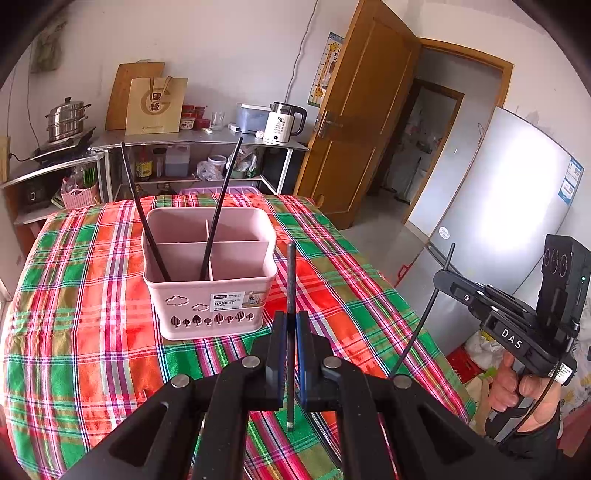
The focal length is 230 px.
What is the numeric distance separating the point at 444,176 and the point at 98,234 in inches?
118.98

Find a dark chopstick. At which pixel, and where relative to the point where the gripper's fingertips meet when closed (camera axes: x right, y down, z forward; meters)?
(291, 281), offset (-0.001, -0.021, 0.001)

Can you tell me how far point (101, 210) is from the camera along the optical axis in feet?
1.266

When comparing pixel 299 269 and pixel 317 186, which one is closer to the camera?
pixel 299 269

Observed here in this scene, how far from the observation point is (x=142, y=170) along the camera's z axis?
1.093 meters

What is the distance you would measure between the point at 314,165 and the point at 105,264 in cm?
133.1

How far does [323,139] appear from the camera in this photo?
4.134ft

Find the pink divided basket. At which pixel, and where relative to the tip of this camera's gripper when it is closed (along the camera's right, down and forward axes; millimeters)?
[210,295], offset (-89, 6, 101)

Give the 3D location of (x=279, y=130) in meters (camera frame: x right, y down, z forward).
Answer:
(-0.071, -0.687, 1.085)

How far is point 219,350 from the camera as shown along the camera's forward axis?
26.7 cm

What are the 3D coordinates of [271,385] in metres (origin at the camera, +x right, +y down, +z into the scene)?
(-0.008, 0.046, 0.073)

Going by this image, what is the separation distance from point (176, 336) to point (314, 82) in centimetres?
183.9

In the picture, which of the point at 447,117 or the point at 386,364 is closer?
the point at 386,364

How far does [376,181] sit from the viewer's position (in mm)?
3093

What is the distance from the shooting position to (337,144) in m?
1.348

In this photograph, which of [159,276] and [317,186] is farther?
[317,186]

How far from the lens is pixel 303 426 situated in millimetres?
220

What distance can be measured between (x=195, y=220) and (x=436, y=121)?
3.718m

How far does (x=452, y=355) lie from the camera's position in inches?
36.35
